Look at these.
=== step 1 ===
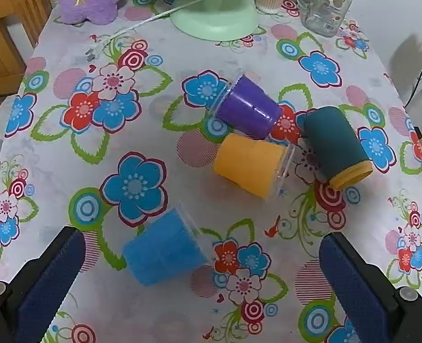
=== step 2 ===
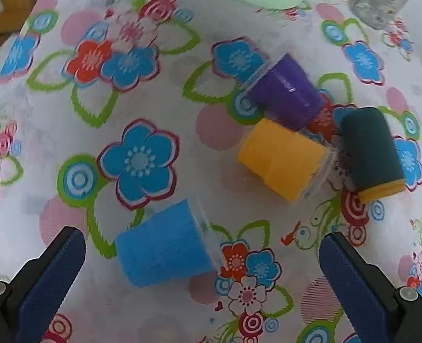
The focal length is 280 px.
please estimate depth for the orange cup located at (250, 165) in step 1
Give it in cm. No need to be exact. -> 31
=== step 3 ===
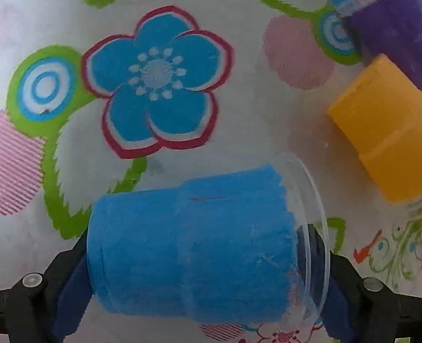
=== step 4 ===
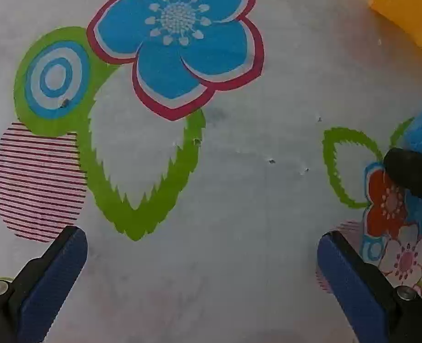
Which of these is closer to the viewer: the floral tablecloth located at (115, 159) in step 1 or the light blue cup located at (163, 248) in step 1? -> light blue cup
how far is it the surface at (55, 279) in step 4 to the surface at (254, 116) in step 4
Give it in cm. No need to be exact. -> 10
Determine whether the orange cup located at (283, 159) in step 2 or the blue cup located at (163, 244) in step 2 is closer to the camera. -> blue cup
